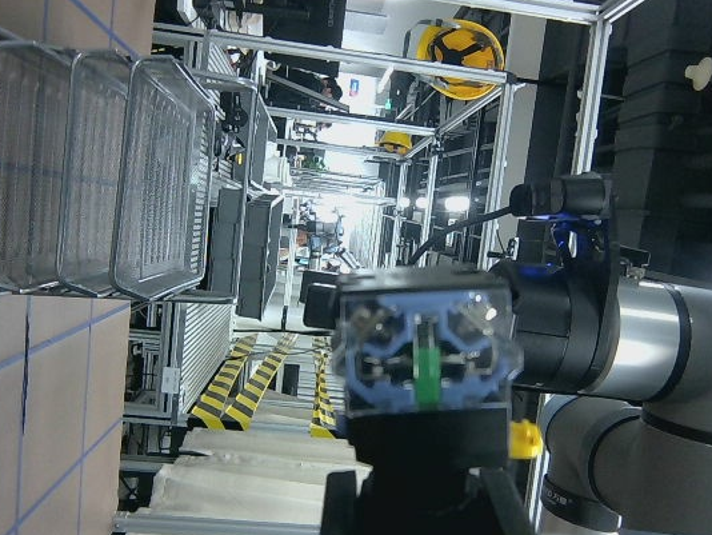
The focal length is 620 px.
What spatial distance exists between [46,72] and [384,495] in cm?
74.6

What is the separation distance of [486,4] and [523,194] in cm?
108.6

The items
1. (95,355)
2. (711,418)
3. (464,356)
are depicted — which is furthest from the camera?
(95,355)

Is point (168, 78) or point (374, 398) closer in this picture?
point (374, 398)

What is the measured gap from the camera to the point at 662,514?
1.228 feet

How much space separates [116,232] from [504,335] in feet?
2.06

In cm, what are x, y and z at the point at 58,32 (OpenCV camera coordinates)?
(-39.3, -30.9, 83.1)

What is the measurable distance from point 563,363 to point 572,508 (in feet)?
0.68

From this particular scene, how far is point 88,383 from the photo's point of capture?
3.567ft

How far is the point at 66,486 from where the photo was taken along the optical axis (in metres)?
1.03

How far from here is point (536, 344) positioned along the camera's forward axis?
13.17 inches

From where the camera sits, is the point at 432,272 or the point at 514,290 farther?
the point at 514,290

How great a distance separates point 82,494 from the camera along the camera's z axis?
1.11 m

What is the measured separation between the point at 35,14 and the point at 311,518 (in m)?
1.82

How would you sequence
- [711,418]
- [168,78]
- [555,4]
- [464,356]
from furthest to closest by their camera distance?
[555,4]
[168,78]
[711,418]
[464,356]

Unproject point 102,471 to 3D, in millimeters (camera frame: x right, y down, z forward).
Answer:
(-502, 404, 1220)

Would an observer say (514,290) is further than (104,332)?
No

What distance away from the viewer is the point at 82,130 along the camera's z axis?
726 mm

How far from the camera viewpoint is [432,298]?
119 millimetres

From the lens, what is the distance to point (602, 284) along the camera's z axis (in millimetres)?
344

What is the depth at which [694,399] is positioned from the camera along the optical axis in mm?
366

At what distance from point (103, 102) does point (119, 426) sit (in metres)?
0.80

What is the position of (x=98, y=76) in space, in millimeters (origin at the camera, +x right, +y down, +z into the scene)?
(-288, -213, 703)
